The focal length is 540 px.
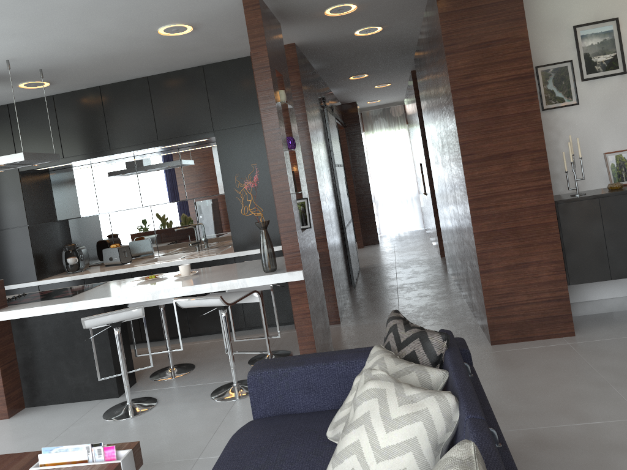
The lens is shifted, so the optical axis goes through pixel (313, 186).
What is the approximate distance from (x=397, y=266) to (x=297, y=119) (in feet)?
10.3

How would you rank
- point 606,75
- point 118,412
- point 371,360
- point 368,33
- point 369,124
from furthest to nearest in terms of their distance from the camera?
point 369,124
point 368,33
point 606,75
point 118,412
point 371,360

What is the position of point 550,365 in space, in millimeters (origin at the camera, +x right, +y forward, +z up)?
(1418, 3231, -1066)

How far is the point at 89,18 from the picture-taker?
342 cm

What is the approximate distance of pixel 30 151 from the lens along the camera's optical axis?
5.36m

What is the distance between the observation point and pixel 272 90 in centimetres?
346

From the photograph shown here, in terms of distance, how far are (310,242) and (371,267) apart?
363cm

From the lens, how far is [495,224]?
3.68 metres

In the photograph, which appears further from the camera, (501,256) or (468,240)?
(468,240)

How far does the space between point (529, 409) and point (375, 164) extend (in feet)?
27.1

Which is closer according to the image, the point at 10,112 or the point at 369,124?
the point at 10,112

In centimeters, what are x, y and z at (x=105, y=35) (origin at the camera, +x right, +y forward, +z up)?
(-146, 378, 106)

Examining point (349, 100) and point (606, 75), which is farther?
point (349, 100)

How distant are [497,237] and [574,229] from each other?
1.67 feet

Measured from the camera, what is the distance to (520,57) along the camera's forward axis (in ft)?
11.9

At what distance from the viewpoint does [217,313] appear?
5.16 m

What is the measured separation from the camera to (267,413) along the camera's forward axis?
2460 mm

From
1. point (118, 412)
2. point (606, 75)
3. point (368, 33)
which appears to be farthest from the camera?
point (368, 33)

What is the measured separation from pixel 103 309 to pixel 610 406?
3199mm

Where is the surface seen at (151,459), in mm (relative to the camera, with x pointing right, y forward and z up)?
(-853, 2850, -1440)

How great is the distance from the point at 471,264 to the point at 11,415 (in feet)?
11.5

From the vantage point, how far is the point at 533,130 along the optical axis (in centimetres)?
362

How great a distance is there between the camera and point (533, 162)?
143 inches
